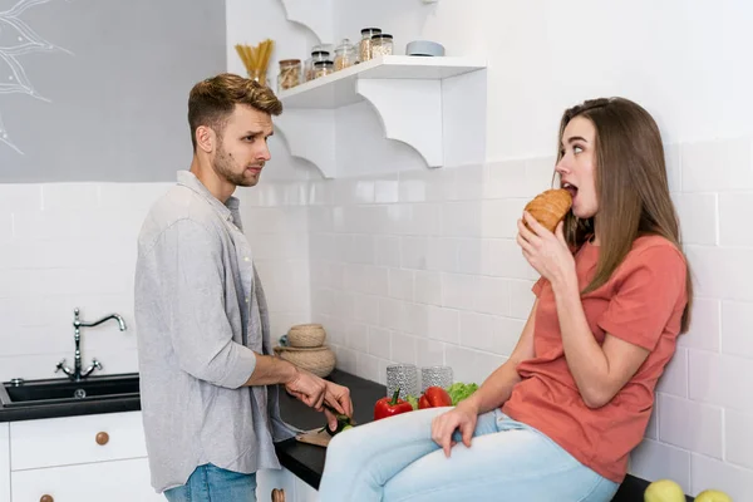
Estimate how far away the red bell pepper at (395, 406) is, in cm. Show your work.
Endpoints: (373, 417), (412, 406)
True size ≈ 10.3 cm
Size in pixels = sqrt((412 - 373)^2 + (417 - 406)^2) = 41 px
Focal length ≈ 930 px
Distance from the camera = focal length * true size / size in pixels = 930 * 10.3 / 41 = 233.6 cm
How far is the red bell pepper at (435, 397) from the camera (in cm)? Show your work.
Endpoints: (418, 401), (451, 398)
True size ≈ 8.3 cm
Size in pixels = sqrt((451 - 418)^2 + (401 - 398)^2) = 33 px
Distance from the camera = focal length * true size / size in pixels = 930 * 8.3 / 33 = 233.9 cm
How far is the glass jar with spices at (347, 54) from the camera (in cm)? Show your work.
Endpoints: (344, 38), (344, 68)
True size ≈ 9.1 cm
Size in pixels = 68 - 38 = 30 px
Distance from the camera = focal length * true size / size in pixels = 930 * 9.1 / 30 = 282.1 cm
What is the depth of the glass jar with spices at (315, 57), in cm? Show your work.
Endpoints: (331, 45), (303, 75)
True size ≈ 13.4 cm
Size in pixels = sqrt((331 - 303)^2 + (75 - 45)^2) = 41 px
Distance from the camera = focal length * true size / size in pixels = 930 * 13.4 / 41 = 304.0 cm
